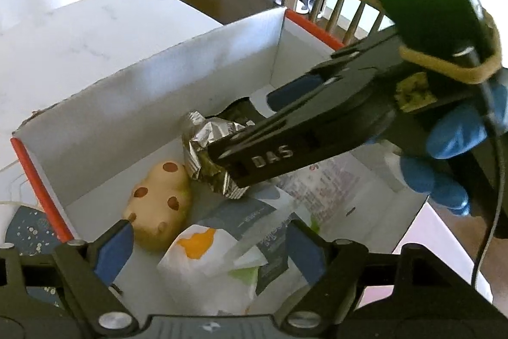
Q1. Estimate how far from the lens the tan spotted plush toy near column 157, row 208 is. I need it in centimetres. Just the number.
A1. 23.1

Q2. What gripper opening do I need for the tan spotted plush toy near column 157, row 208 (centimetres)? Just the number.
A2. 4.4

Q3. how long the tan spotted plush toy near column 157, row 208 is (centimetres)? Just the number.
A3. 7.1

